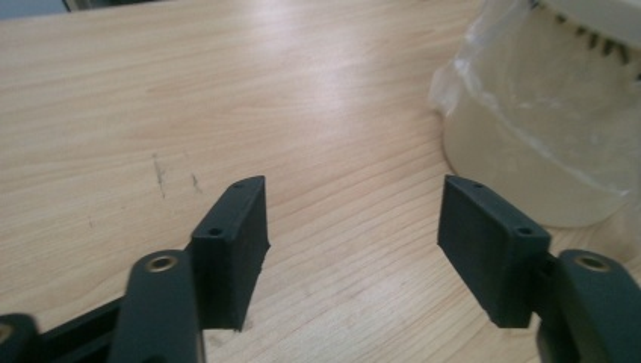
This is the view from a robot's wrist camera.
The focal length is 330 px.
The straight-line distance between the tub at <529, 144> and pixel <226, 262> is 16.8 centimeters.
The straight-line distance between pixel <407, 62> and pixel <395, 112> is 8.9 centimeters.
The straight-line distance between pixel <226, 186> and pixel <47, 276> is 10.6 centimeters.
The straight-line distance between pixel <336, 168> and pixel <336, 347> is 11.9 centimeters.
